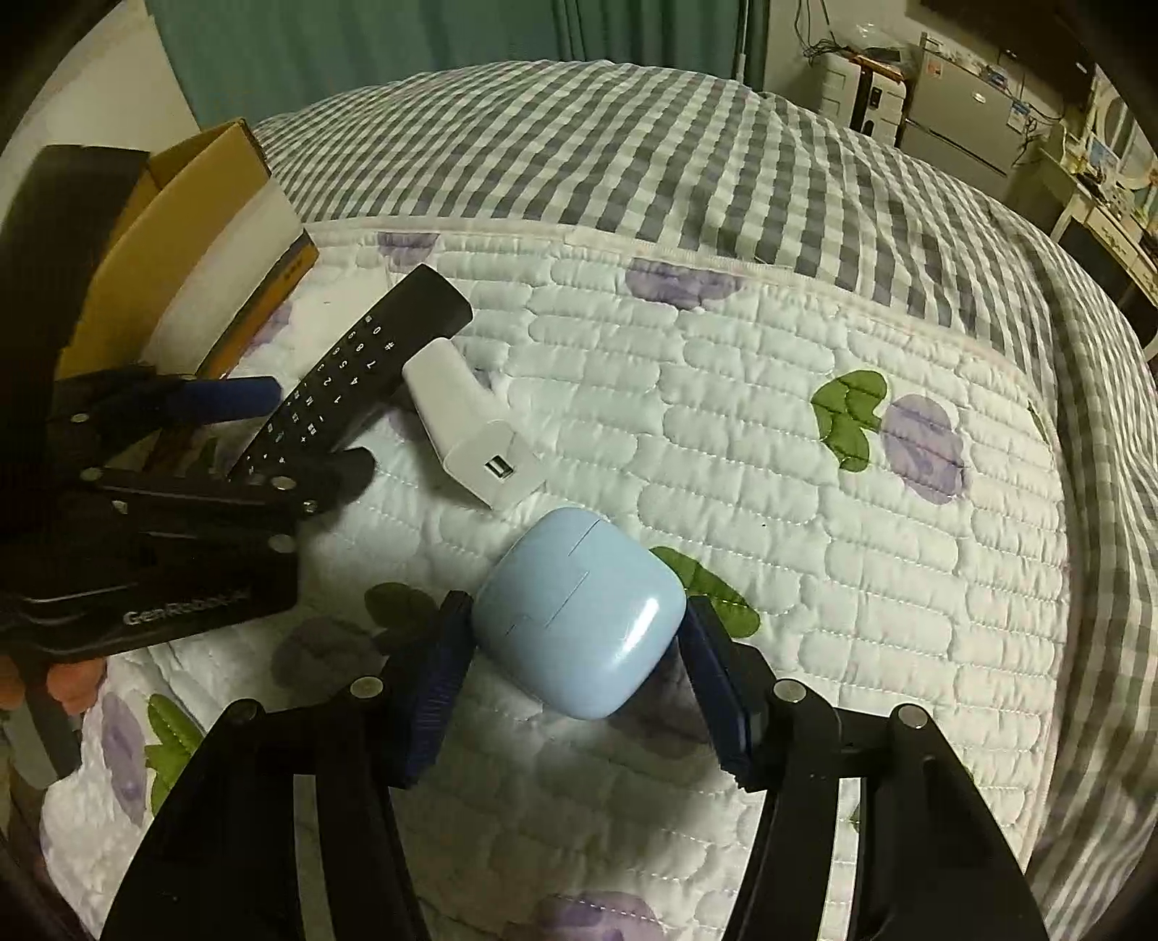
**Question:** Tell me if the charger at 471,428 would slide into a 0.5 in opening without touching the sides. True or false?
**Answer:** false

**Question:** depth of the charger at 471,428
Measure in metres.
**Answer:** Maybe 0.125 m.

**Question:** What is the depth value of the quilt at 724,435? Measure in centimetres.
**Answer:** It's roughly 14.4 cm from the lens.

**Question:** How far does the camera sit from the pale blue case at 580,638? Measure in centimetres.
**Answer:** Somewhere near 10.0 cm.

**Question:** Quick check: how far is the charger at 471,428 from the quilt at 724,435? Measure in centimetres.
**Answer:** Estimated: 8.2 cm.

